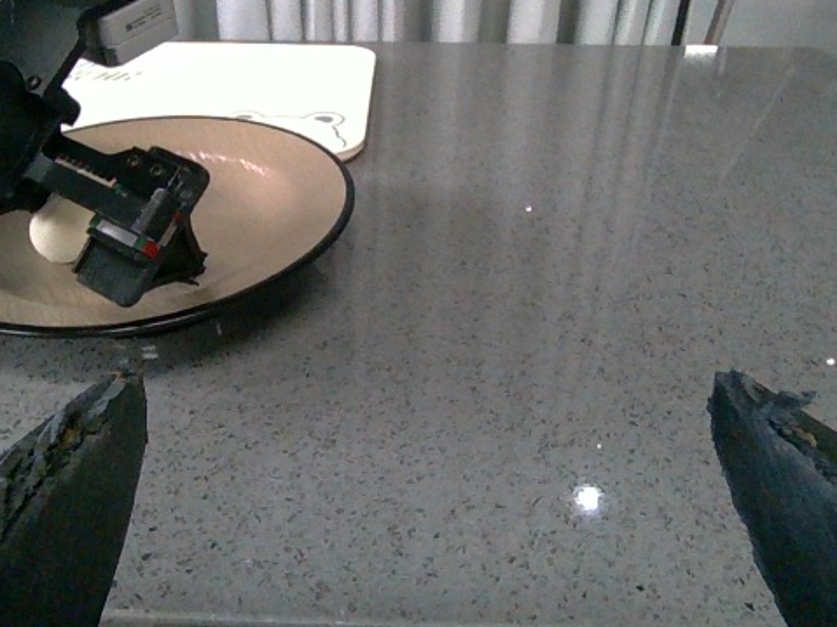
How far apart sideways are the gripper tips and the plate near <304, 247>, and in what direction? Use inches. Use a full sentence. Lining my fingers up with the plate near <304, 247> takes a sideways move of 1.3 inches to the left.
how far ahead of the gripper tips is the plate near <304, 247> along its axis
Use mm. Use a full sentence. Along the tool axis, the plate near <304, 247> sits beyond the tool tip by 204 millimeters.
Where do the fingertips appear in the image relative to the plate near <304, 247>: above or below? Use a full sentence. In the image, the fingertips are below the plate near <304, 247>.
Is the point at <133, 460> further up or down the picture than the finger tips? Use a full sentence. In the picture, the point at <133, 460> appears further down.
